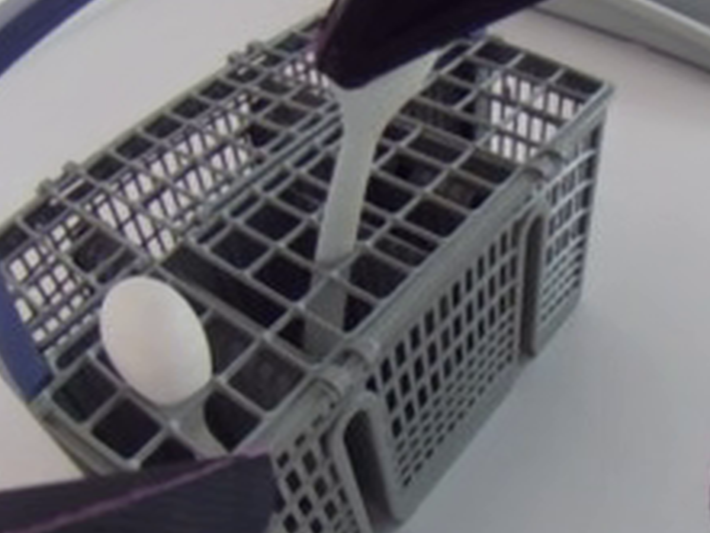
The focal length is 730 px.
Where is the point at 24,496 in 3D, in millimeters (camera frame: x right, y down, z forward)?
(-35, 23, 67)

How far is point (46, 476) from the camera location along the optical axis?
1.010 ft

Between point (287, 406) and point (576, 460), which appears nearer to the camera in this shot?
point (287, 406)

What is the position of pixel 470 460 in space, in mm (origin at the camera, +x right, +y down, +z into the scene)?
(46, 79, 286)

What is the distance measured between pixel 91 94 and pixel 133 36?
0.315 ft

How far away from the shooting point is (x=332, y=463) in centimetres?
19.9

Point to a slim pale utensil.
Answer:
[351,184]

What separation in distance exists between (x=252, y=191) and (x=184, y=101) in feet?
0.253

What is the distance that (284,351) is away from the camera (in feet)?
0.599

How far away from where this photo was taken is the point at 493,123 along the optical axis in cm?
24.7

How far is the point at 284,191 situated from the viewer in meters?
0.232

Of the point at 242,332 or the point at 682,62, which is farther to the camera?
the point at 682,62

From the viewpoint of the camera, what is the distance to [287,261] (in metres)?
0.212

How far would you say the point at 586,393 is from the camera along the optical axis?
0.985 ft

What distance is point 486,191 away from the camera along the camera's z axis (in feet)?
0.734

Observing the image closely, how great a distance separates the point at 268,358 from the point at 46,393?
0.061m

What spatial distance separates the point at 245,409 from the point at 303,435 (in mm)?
16

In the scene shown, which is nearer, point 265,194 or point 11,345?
point 11,345

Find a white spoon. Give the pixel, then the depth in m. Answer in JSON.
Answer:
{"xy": [155, 345], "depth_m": 0.164}
